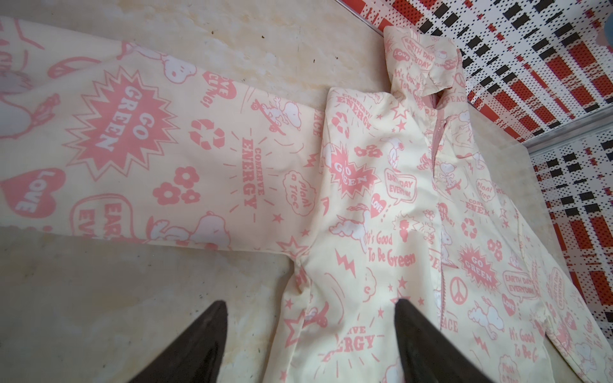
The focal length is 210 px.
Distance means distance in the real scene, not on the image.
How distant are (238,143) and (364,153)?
0.141 m

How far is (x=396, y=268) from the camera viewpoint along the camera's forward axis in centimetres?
23.7

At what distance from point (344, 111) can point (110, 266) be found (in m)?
0.242

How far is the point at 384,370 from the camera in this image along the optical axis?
7.64 inches

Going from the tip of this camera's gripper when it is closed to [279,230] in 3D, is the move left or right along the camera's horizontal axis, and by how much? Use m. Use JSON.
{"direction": "left", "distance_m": 0.025}

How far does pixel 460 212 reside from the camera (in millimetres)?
335

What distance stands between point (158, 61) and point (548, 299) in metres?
0.630

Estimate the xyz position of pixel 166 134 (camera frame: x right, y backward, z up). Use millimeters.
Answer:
(-113, -170, 41)

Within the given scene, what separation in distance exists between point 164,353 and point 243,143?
6.56 inches

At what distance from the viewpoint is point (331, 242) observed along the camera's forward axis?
0.604 feet

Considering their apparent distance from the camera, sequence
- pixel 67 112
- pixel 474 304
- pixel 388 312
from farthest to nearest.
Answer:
pixel 474 304
pixel 388 312
pixel 67 112

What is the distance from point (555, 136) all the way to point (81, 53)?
3.237ft

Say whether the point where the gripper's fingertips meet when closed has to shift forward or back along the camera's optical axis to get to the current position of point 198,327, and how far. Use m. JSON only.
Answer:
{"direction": "back", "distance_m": 0.019}

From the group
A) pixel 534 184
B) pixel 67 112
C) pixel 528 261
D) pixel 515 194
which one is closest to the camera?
pixel 67 112

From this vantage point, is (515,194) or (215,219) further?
(515,194)

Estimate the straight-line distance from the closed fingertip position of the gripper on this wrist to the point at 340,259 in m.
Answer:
0.094

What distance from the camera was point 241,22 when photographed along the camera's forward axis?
0.845 ft

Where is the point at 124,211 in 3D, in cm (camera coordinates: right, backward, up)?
(-12.3, -14.3, -1.4)

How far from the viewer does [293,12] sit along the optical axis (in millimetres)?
310

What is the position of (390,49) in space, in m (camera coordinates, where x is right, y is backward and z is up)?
(0.134, -0.356, 0.217)

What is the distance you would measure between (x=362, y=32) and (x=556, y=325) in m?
0.558

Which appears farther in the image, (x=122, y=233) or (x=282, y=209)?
(x=282, y=209)

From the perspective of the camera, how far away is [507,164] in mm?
517

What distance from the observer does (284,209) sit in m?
0.191

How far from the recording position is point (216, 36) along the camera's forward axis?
234 millimetres

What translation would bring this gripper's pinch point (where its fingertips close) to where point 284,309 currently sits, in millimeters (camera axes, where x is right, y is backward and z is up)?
(-20, -79, -41)

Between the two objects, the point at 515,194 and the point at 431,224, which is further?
the point at 515,194
